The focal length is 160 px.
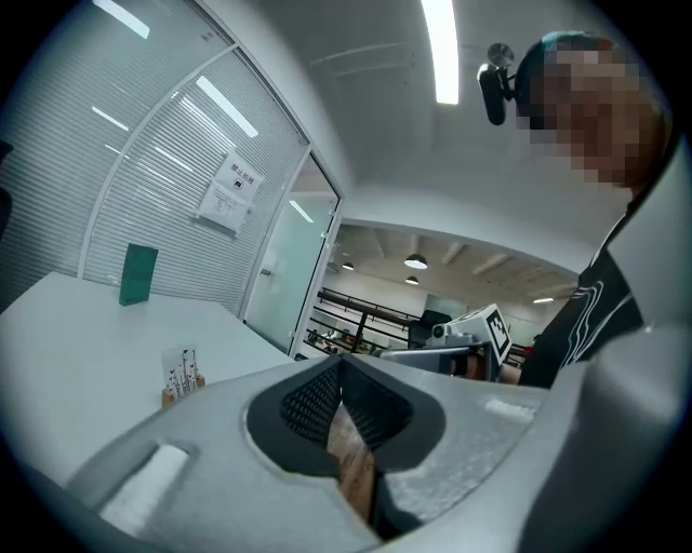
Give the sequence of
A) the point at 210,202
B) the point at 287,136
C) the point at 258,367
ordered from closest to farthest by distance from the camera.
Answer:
1. the point at 258,367
2. the point at 210,202
3. the point at 287,136

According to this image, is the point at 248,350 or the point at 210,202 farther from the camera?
the point at 210,202

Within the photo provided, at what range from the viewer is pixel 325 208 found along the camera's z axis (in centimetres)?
220.2

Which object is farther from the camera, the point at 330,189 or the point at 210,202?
the point at 330,189

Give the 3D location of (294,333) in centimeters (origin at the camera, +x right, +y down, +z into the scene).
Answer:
(-65.0, 78.9, 204.8)

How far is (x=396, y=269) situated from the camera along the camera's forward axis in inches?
210.25

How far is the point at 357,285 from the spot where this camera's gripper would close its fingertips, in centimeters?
548.7

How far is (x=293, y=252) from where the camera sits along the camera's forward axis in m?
2.228

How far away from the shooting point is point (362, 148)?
7.552 feet

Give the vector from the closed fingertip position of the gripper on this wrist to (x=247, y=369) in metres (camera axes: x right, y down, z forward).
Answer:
(-0.331, 0.269, 0.344)

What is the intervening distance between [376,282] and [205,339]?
5185mm

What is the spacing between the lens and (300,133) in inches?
48.62

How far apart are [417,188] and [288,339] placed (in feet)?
9.016

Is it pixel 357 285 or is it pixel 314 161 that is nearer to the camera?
pixel 314 161

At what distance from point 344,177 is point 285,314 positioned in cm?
206.0

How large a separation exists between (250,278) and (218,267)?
278 mm

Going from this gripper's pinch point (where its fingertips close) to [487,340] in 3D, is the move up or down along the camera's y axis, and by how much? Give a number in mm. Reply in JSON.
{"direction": "down", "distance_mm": 22}

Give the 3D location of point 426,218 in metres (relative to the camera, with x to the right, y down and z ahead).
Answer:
(1.049, -0.702, 1.880)

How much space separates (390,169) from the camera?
2240 mm

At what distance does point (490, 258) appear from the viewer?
13.007 feet

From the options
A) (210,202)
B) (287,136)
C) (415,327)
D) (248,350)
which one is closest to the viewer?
(248,350)

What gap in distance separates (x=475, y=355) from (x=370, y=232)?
17.716ft

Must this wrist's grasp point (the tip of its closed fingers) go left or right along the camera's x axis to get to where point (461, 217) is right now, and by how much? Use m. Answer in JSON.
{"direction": "right", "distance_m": 1.458}

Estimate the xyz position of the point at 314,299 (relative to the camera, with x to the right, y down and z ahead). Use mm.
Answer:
(-398, 347, 2157)

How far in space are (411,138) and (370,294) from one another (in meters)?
4.391

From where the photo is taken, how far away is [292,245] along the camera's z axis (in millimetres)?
2248

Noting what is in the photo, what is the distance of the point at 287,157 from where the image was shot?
1.209 m
